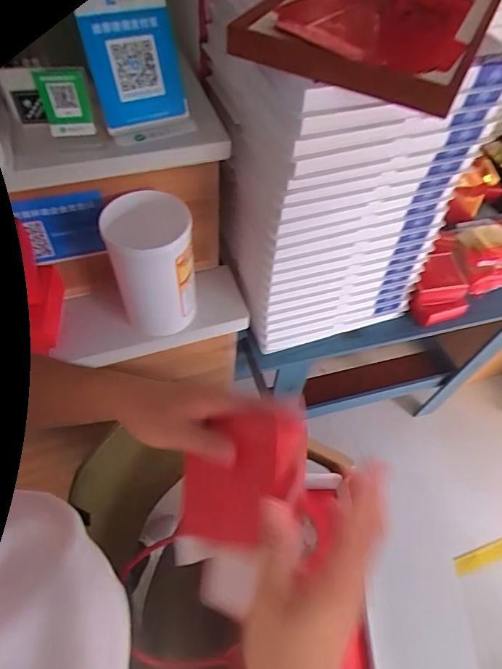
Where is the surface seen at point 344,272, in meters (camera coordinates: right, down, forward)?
(0.164, -0.109, 0.743)

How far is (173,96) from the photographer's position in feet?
1.779

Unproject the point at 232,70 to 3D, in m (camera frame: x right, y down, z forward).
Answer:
(-0.023, -0.323, 0.516)

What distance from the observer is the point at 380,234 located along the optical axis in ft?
2.281

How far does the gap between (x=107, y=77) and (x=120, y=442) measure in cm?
48.8

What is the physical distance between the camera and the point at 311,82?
0.453 m

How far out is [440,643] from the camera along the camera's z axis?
136.8 centimetres

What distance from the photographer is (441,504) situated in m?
1.484

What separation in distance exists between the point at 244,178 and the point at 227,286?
21.1 centimetres

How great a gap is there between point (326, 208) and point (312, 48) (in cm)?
21.0

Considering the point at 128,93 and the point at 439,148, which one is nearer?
the point at 128,93

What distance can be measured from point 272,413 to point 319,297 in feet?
1.512

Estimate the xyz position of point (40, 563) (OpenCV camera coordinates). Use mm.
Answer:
(-160, 175, 323)

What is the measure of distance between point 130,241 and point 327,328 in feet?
1.449

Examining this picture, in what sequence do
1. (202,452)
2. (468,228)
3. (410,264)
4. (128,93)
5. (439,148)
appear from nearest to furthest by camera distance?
(202,452) → (128,93) → (439,148) → (410,264) → (468,228)

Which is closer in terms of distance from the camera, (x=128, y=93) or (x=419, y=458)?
(x=128, y=93)

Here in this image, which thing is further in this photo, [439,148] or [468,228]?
[468,228]

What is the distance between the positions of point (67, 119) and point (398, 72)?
0.382m

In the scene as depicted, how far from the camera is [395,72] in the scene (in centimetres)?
45.2

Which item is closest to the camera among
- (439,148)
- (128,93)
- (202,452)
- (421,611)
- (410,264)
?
(202,452)

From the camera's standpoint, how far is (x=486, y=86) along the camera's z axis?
535 millimetres

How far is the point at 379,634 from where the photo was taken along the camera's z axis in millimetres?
1417

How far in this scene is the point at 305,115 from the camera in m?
0.470
